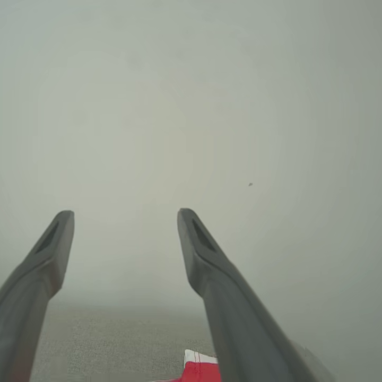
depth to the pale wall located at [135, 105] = 444 mm
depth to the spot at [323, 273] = 545 mm
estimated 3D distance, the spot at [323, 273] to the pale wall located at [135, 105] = 472 mm
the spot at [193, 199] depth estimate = 489 mm
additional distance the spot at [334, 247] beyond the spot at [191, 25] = 107 mm
